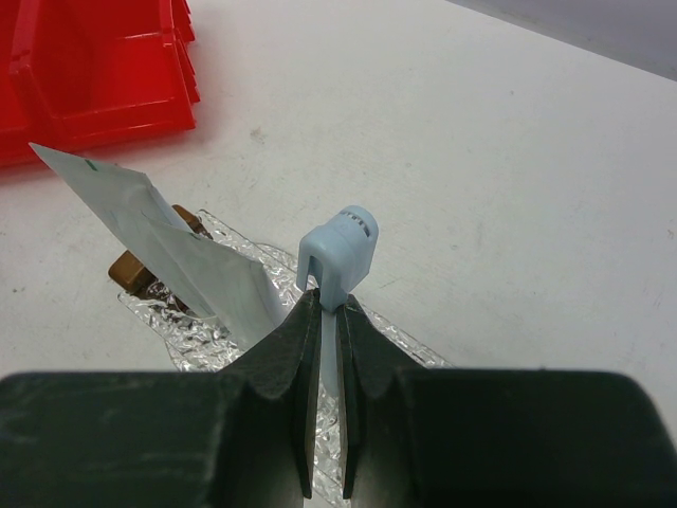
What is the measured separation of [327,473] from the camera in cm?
26.0

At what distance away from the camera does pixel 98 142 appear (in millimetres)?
356

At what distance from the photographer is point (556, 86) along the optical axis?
39.3cm

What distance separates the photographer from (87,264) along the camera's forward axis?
33.6 cm

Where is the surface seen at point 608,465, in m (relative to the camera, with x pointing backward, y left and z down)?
(-0.029, -0.020, 0.015)

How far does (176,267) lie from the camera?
185 millimetres

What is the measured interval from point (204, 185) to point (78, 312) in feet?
0.464

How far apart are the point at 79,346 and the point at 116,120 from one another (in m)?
0.186

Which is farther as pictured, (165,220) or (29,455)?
(165,220)

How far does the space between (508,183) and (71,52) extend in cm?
41.9

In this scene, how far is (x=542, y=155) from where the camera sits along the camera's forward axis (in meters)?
0.360

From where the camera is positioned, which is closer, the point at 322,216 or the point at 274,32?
the point at 322,216

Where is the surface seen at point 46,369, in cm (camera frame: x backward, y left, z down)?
(-30.0, 21.2, 8.6)

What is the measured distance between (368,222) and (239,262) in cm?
4.8

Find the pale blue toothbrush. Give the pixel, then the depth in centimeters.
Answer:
(341, 251), 12.1 centimeters

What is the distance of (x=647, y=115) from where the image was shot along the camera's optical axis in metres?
0.373

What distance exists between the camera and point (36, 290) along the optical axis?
32.8 cm

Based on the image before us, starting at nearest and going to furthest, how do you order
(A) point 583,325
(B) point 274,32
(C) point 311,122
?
1. (A) point 583,325
2. (C) point 311,122
3. (B) point 274,32
